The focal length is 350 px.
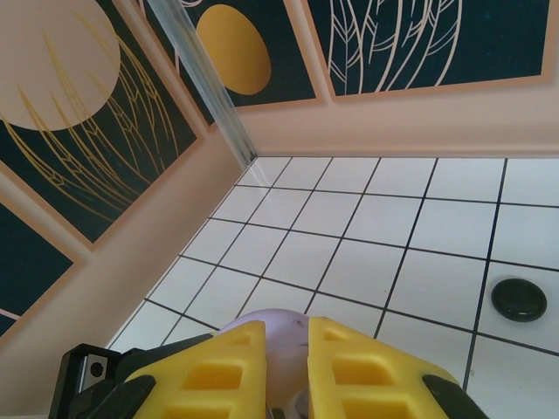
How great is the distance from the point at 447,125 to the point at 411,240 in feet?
0.743

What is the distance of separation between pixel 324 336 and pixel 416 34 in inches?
21.36

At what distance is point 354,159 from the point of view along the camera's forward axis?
0.672m

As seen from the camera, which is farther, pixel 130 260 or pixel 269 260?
pixel 130 260

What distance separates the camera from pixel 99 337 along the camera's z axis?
0.609 meters

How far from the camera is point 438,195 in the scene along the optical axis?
20.75 inches

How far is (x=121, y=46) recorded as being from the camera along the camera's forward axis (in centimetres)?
61.0

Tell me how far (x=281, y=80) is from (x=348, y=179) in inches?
9.29

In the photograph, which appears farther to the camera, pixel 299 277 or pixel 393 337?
pixel 299 277

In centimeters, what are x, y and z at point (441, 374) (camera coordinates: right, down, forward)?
(3.0, 3.0, 6.3)

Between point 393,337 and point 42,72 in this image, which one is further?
point 42,72

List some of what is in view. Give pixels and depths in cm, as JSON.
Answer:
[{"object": "black disc", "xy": [517, 299], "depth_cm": 36.2}]

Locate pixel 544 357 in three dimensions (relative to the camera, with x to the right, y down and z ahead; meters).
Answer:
(0.258, 0.141, 0.333)

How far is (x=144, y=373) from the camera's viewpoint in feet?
0.214

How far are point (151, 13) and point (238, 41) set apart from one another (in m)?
0.170

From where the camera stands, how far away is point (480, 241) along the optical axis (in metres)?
0.445

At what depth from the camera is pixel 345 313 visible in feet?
1.465

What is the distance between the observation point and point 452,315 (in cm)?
39.3
